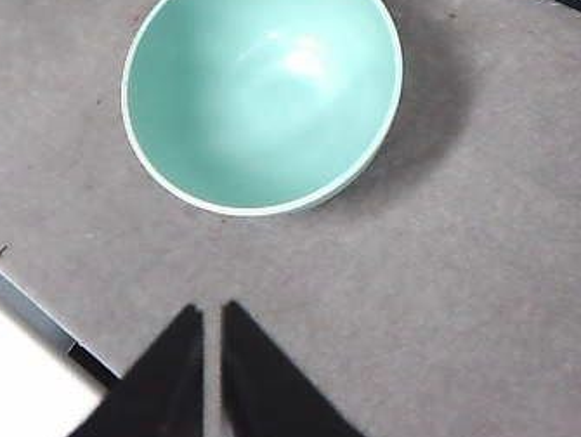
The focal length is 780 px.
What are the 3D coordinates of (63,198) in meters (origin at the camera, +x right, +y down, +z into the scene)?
(-0.115, -0.010, 0.387)

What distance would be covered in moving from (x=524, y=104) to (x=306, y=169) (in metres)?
0.099

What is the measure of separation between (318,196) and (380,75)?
0.208 feet

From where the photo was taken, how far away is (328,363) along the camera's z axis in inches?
13.58

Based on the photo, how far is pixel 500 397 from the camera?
1.080ft

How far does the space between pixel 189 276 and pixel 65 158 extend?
9.4 centimetres

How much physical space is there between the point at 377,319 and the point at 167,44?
0.505 feet

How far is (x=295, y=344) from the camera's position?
34.9cm

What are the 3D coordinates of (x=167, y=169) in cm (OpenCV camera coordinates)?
(-5.4, -2.1, 33.8)

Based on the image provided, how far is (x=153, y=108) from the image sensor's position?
35.0 cm

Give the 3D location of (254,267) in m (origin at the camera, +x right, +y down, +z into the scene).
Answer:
(-0.017, 0.023, 0.361)

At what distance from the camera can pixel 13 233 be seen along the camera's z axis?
0.388 m

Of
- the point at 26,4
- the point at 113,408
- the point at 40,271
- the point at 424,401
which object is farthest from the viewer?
the point at 26,4

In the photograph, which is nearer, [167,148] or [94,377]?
[167,148]

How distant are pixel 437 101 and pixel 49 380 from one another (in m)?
0.222

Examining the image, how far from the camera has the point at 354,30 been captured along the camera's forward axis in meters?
0.348

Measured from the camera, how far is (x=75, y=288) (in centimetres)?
37.5

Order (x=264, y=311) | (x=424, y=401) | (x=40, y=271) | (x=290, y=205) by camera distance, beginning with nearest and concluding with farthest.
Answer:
(x=290, y=205) → (x=424, y=401) → (x=264, y=311) → (x=40, y=271)

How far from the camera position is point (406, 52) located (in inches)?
14.54

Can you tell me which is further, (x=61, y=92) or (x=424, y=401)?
(x=61, y=92)

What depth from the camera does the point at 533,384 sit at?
0.328m

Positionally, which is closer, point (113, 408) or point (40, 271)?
point (113, 408)
